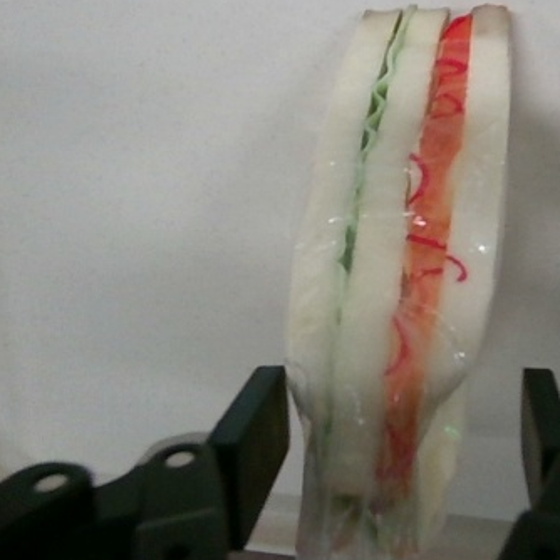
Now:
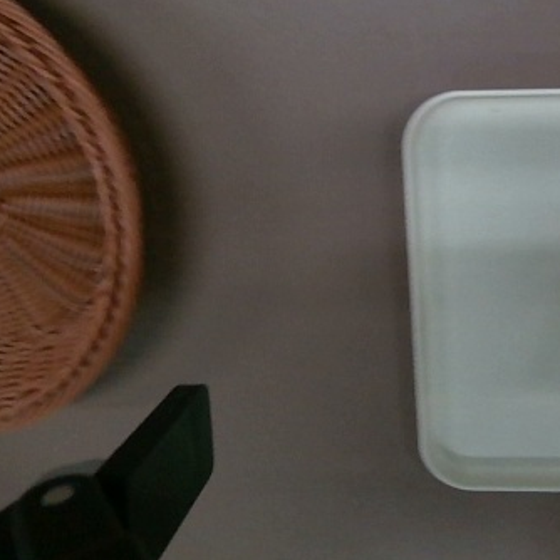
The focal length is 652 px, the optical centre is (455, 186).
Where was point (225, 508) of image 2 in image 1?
out of view
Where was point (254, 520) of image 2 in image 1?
out of view
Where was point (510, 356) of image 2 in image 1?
[102, 306]
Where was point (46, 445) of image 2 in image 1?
out of view
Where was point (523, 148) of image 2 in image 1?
out of view
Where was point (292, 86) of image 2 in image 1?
out of view
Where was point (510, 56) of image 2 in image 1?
out of view
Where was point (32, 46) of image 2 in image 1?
out of view
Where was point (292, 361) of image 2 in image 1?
out of view
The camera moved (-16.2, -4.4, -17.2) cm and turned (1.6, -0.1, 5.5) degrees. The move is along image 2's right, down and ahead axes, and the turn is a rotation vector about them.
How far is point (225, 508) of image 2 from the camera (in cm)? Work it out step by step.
Same point in image 1: out of view, so can't triangulate
Depth by eye ~ 46.4 cm
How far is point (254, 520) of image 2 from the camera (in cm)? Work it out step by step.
Same point in image 1: out of view, so can't triangulate
Depth by eye ~ 46.5 cm
